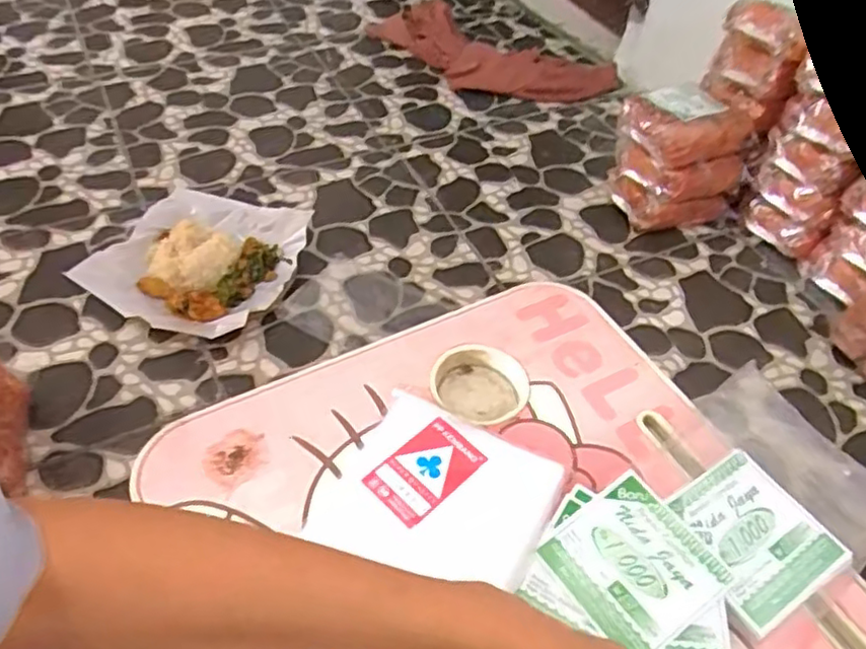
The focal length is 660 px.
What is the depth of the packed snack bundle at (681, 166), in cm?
100.5
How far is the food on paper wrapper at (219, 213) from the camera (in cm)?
89.7
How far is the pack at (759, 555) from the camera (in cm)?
43.6
